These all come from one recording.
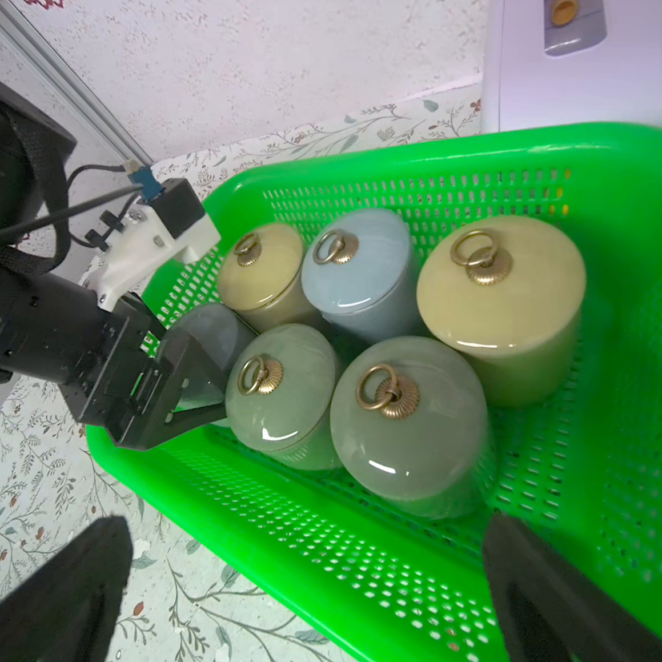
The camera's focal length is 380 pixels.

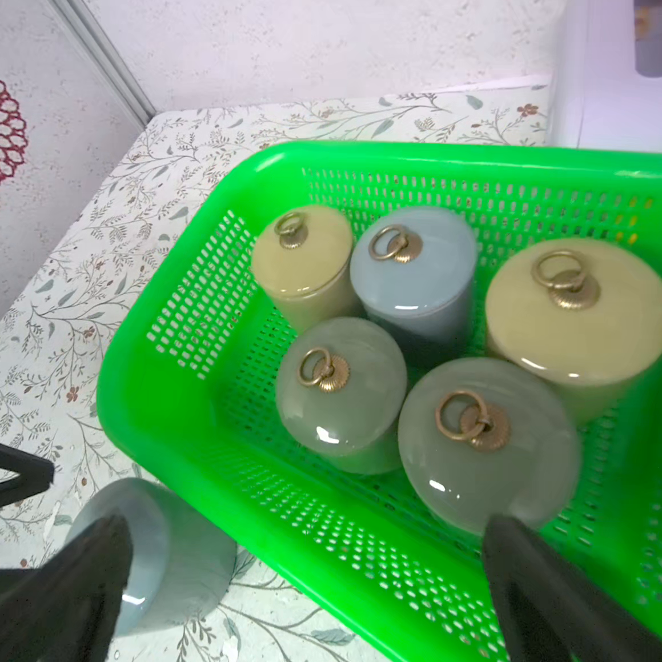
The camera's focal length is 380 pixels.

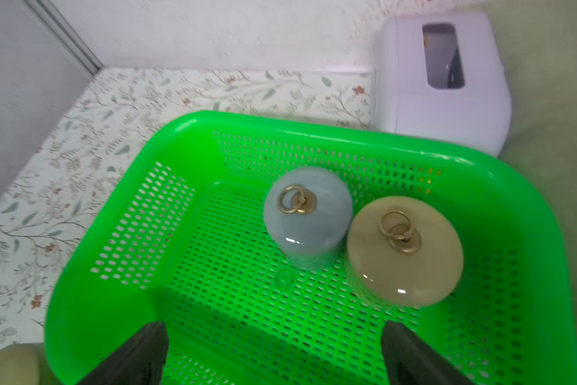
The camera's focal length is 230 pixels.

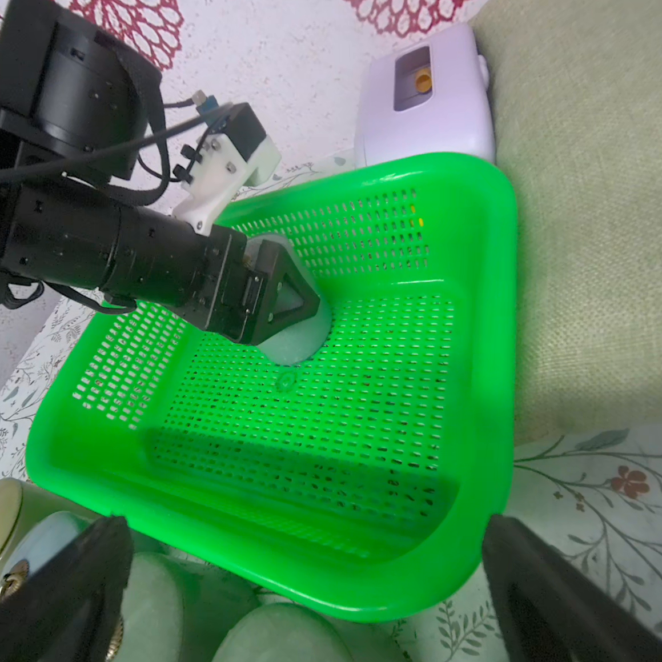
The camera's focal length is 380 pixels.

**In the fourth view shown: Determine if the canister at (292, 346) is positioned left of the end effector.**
yes

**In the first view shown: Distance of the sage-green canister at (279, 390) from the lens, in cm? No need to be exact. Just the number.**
23

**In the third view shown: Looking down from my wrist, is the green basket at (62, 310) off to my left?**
yes

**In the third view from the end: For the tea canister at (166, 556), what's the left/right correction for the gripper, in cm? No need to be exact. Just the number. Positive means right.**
-8

